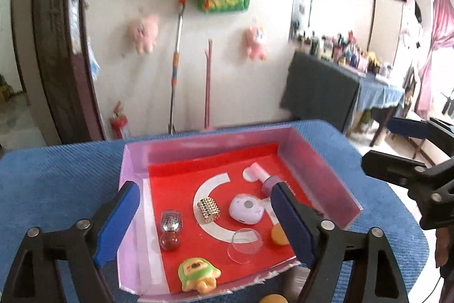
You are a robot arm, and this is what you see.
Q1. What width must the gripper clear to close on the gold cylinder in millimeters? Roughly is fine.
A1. Around 27 millimeters, I'd say.

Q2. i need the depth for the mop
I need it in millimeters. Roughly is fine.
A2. 1103 millimeters or so.

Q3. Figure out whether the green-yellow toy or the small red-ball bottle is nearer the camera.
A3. The green-yellow toy, it seems.

